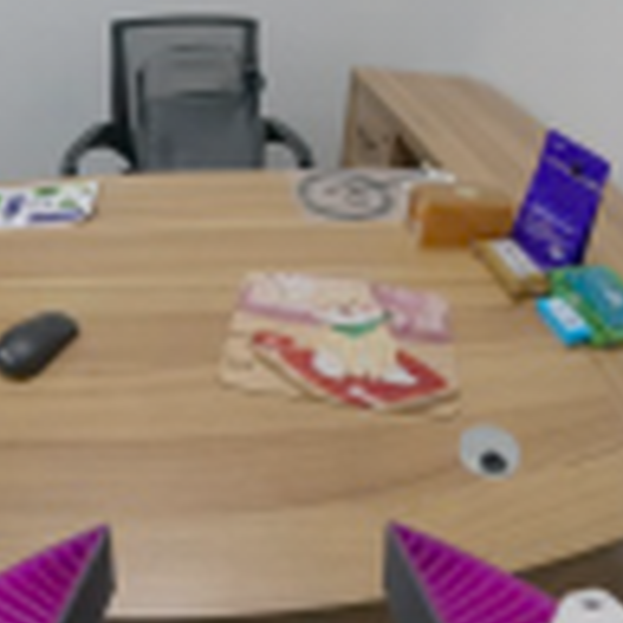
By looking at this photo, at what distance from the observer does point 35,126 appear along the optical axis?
183.4 centimetres

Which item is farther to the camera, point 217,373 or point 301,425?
point 217,373

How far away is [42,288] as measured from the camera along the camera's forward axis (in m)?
0.660

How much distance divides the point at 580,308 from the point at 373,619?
50.1 centimetres

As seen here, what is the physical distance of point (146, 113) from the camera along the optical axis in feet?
4.526

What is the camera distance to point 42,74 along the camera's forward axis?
1.724 m

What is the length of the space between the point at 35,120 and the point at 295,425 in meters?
1.799

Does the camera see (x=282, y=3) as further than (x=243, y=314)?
Yes

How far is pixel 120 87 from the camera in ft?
4.724

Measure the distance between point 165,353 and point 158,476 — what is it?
0.161 meters

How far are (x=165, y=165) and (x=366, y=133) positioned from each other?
1.828 ft

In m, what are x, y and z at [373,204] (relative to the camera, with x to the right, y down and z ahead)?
(0.102, -0.174, 0.910)

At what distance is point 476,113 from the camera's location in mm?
1402

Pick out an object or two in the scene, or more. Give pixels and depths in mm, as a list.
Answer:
- purple box (561,197): 786 mm
- wooden table (146,444): 500 mm
- black office chair (184,100): 1392 mm
- dark mouse (35,347): 543 mm

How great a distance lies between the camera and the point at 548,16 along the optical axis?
132.6 cm

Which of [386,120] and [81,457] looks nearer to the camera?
[81,457]

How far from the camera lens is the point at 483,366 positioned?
25.37 inches

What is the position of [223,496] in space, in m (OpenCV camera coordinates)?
(-0.074, 0.160, 0.470)
